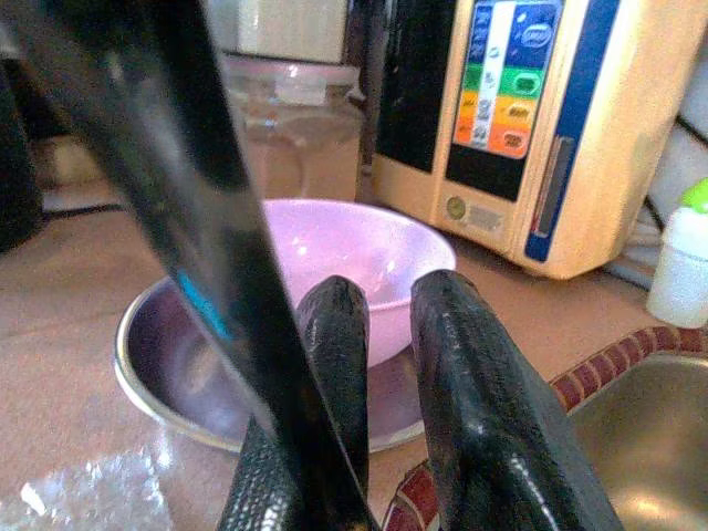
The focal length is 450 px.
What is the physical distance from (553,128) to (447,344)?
27.4 cm

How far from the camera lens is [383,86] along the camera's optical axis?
0.422m

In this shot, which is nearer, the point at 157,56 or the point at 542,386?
the point at 157,56

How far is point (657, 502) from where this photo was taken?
314 mm

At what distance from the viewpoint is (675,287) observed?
1.007 ft

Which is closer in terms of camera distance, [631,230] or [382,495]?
[382,495]

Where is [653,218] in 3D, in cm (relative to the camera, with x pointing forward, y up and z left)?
(38.7, 3.6, -26.3)

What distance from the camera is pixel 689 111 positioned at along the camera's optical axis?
36.6 cm

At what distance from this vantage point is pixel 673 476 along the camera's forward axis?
0.311 metres

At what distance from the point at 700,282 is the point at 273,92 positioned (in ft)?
1.086

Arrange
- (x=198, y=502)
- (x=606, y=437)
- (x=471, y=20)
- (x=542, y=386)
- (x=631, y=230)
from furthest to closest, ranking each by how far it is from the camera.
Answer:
(x=631, y=230) > (x=471, y=20) > (x=606, y=437) > (x=198, y=502) > (x=542, y=386)

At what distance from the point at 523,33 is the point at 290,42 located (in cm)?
16.9

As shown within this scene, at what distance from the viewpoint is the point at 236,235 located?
1.70 inches

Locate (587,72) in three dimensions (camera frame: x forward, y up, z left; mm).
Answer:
(272, 116, -145)

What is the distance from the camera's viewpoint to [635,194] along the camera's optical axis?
1.104ft

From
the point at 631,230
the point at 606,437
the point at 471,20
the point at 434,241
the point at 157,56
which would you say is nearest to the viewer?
the point at 157,56

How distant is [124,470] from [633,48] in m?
0.339

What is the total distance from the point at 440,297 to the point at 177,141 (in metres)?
0.056

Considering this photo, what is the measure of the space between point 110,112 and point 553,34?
1.040ft

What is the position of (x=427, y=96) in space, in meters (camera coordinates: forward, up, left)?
(0.374, 0.138, -0.063)

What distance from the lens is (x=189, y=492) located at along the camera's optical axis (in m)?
0.169

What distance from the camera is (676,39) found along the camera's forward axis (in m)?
0.275

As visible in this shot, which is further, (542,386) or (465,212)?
(465,212)
